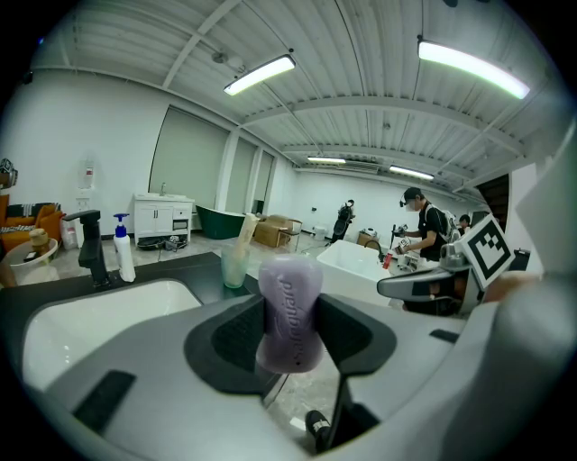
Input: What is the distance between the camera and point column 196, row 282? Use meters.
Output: 0.32 meters.
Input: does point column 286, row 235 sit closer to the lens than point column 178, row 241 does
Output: No.
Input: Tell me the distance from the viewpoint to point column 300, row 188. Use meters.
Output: 5.32 meters.
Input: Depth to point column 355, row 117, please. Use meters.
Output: 1.94 meters.
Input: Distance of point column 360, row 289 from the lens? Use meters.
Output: 1.02 meters.
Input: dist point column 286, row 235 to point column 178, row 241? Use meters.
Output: 2.19 meters.
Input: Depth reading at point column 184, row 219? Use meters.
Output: 2.06 meters.
